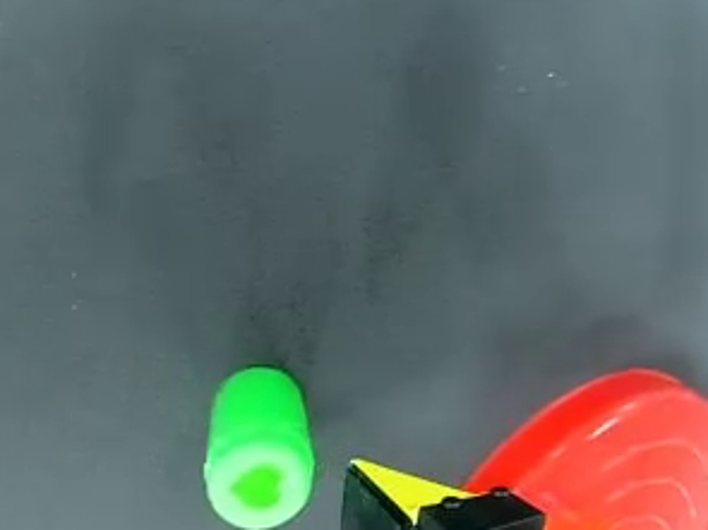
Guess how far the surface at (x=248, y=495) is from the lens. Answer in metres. 0.093 metres
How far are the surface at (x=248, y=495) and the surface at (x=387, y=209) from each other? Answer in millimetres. 90 millimetres
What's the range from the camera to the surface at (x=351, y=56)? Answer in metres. 0.149 metres
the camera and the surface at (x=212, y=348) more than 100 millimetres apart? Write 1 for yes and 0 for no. 1
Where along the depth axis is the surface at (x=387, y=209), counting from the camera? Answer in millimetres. 151 millimetres
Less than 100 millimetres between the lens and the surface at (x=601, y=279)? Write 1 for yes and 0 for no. 0
